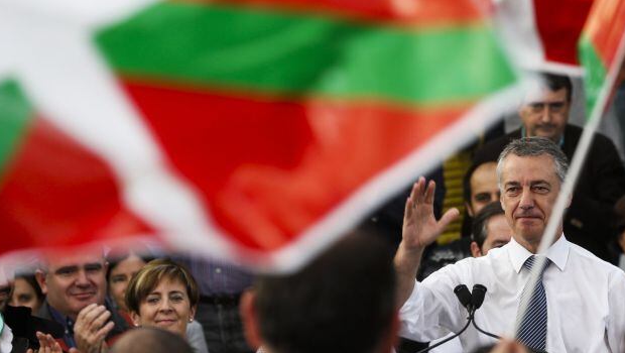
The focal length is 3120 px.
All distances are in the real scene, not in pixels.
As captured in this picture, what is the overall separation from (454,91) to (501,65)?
0.19 m

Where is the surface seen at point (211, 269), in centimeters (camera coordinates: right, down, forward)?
(-60, 55, 1854)

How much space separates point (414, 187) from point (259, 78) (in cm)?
434

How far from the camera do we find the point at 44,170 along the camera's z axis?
24.8 feet

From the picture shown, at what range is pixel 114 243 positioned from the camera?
7485mm

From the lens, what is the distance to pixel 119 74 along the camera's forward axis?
25.1 feet

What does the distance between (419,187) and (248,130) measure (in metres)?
4.46

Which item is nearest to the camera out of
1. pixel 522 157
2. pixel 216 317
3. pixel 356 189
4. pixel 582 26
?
pixel 356 189

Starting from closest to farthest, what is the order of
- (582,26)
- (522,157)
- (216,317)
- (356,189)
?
(356,189) → (582,26) → (522,157) → (216,317)

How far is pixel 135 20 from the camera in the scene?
7663 millimetres

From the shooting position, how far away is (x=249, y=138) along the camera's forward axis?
25.0 ft

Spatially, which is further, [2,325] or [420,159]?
[2,325]

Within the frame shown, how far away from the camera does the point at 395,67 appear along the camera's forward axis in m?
7.80

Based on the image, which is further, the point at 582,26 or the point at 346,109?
the point at 582,26

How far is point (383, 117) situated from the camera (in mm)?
7663

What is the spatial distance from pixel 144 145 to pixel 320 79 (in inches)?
19.2

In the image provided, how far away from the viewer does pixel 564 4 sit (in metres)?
10.4

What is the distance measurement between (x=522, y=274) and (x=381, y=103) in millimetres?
6568

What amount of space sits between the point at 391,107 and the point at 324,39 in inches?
10.0

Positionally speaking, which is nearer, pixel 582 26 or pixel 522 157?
pixel 582 26

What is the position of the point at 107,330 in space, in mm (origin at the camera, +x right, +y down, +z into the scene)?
(-1036, 776, 15793)

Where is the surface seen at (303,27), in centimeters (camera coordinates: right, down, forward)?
(-2, -37, 780)

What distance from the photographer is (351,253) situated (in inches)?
272
